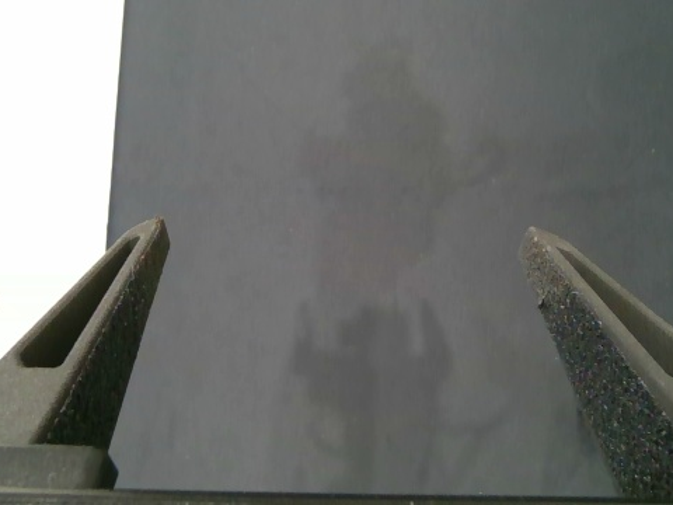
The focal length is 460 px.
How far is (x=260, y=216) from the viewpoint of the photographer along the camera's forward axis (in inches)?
16.91

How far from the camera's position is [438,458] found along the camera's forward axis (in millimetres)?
396

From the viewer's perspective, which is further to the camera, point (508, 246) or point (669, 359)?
point (508, 246)

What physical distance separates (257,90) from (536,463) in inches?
16.43

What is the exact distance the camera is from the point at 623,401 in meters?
0.086

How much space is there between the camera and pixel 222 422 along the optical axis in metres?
0.416

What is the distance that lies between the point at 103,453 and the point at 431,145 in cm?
39.9

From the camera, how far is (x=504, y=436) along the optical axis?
392 mm

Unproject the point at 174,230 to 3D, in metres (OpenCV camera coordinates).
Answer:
(-0.159, -0.021, 0.436)

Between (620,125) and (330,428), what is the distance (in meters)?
0.367

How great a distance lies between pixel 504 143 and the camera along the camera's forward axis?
0.415m

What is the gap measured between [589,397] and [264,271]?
1.145 ft

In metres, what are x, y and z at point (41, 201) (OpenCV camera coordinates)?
(-0.308, -0.053, 0.453)

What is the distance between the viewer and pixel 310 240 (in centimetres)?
42.3

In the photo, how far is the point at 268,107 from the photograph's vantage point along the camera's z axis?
0.438 meters

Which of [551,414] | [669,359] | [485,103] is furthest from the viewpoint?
[485,103]

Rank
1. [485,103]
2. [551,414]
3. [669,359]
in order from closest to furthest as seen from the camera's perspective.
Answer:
[669,359], [551,414], [485,103]

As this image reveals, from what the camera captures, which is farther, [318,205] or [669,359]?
[318,205]

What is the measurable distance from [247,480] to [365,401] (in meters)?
0.130

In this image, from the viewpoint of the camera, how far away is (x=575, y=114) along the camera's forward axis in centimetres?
41.2

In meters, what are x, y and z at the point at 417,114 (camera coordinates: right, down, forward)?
(0.073, -0.127, 0.425)

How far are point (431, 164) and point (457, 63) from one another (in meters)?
0.098

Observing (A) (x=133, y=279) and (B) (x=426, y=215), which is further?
(B) (x=426, y=215)
